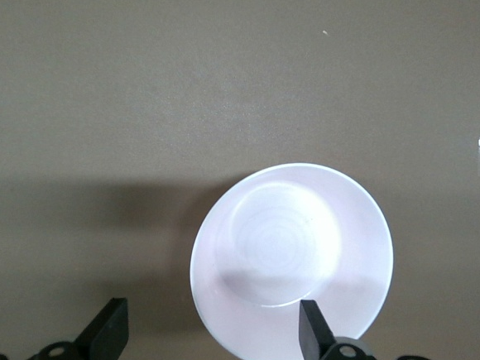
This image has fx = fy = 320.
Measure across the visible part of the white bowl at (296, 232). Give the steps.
Real span: about 12.0 cm
Edge pixels: (198, 311), (383, 215)
Span in pixels = sqrt((383 - 198)^2 + (311 - 215)^2) = 208 px
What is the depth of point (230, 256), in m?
0.216
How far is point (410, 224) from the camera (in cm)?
24.1
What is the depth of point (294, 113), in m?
0.219
